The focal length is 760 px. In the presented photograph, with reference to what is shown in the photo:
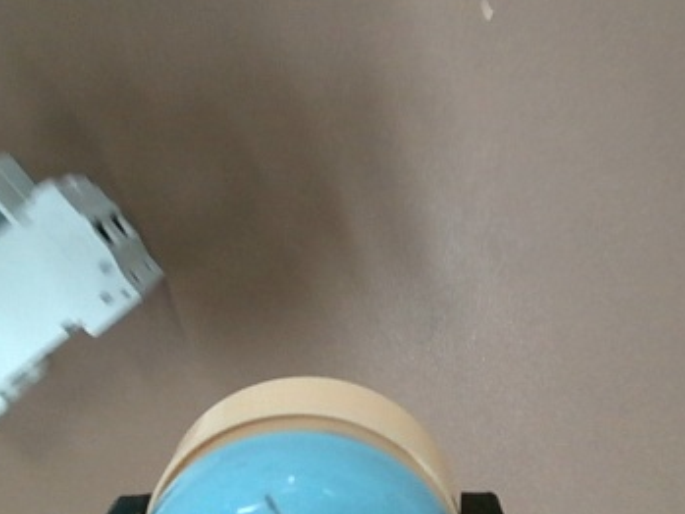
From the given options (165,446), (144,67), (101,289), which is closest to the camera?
(101,289)

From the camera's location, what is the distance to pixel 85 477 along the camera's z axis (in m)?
0.279

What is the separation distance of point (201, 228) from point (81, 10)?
82 millimetres

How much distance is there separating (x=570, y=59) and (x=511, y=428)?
0.134 metres

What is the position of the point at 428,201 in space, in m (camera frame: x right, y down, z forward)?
(0.030, -0.020, 0.265)

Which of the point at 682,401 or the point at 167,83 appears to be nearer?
the point at 167,83

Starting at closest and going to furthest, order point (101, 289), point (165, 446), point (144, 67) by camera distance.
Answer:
1. point (101, 289)
2. point (144, 67)
3. point (165, 446)

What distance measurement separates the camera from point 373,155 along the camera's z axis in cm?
26.1

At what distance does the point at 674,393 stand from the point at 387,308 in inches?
4.41

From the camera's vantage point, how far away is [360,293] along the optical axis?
27.0 centimetres

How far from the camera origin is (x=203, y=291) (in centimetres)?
26.8

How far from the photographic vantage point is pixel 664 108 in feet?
0.856

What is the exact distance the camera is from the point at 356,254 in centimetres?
26.7

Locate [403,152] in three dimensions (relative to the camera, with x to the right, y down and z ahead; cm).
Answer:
(2.1, -3.6, 26.1)

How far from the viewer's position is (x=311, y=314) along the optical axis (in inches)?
10.65

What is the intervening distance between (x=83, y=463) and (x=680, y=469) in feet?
0.728

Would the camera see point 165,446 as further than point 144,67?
Yes

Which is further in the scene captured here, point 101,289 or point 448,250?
point 448,250

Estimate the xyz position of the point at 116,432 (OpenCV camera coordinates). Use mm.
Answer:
(-82, 63, 276)

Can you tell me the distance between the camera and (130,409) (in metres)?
0.275

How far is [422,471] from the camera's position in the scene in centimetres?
13.8

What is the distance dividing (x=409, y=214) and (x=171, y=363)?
0.100m

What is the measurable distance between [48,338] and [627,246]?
7.76 inches
